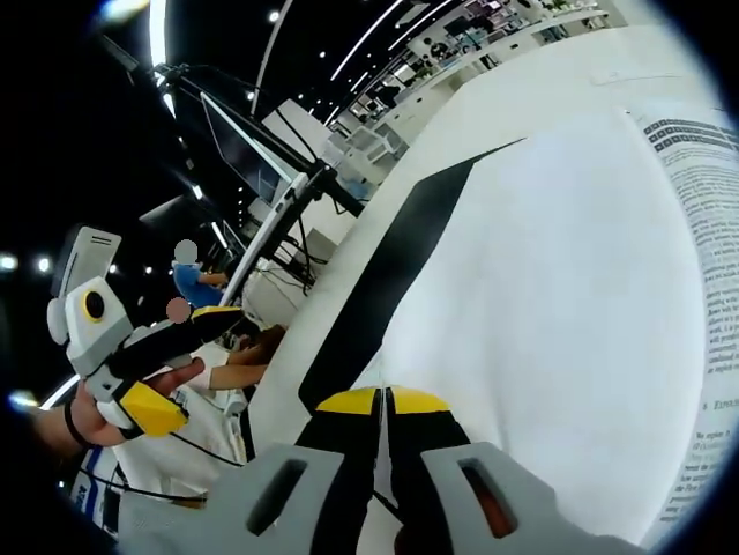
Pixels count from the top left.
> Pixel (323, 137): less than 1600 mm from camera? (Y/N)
N
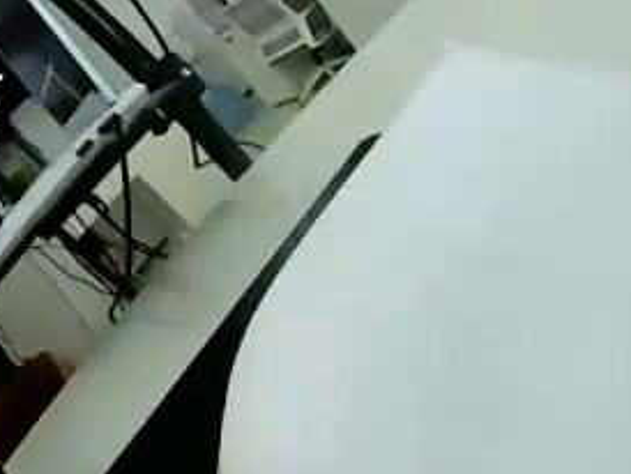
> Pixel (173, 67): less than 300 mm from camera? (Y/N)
N
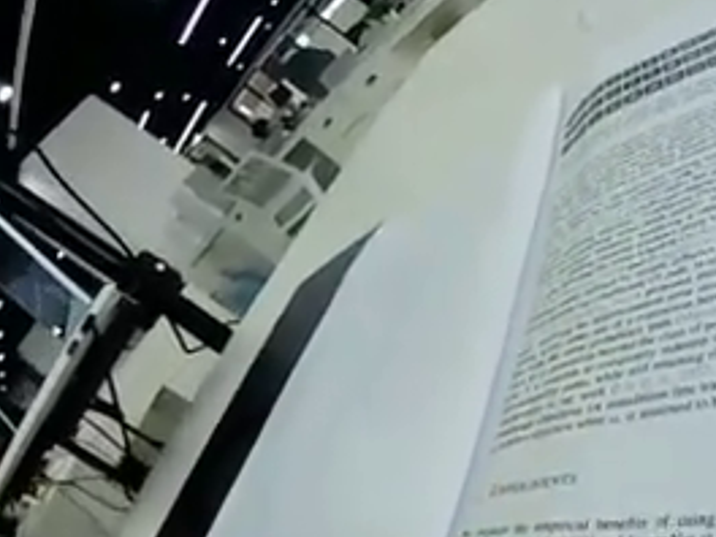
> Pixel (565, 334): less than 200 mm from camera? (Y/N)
Y
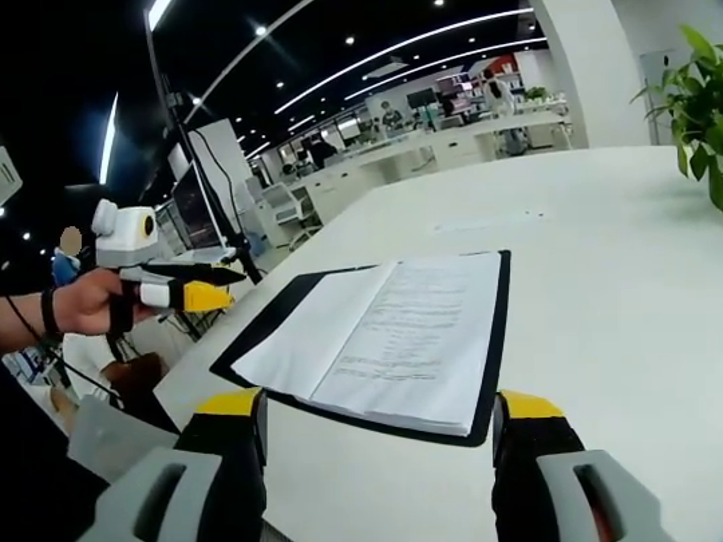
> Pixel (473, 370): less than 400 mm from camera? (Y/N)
Y
